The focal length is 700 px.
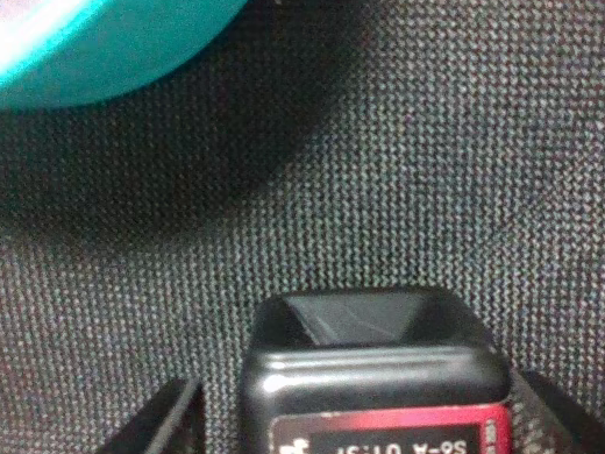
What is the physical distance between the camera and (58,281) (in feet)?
0.479

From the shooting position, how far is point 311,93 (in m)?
0.135

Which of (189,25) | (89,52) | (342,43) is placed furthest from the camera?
(342,43)

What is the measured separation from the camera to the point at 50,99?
0.107 metres

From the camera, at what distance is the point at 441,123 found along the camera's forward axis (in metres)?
0.134

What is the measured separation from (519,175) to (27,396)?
112mm

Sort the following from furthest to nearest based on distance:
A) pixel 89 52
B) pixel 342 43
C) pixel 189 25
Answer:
1. pixel 342 43
2. pixel 189 25
3. pixel 89 52

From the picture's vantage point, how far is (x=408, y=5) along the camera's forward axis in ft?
0.430

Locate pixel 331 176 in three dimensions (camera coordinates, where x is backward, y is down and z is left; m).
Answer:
(-0.137, -0.010, -0.006)

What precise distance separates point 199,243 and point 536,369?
2.84 inches

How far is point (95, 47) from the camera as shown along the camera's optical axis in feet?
0.292

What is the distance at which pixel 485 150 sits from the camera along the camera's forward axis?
0.134 metres

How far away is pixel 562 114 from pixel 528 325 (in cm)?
4.1

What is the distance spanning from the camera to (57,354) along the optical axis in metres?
0.150

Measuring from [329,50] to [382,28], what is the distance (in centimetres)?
1.0

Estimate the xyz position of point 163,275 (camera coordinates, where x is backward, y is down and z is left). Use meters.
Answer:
(-0.143, 0.010, 0.028)

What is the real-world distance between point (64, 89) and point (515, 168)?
81 mm

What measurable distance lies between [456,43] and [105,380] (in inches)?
3.87

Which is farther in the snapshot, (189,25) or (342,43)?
(342,43)

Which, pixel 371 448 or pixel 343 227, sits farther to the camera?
pixel 343 227

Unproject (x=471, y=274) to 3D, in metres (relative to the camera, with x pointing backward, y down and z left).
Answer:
(-0.137, 0.009, -0.033)

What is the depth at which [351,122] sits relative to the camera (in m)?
0.135

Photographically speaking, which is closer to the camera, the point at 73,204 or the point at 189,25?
the point at 189,25
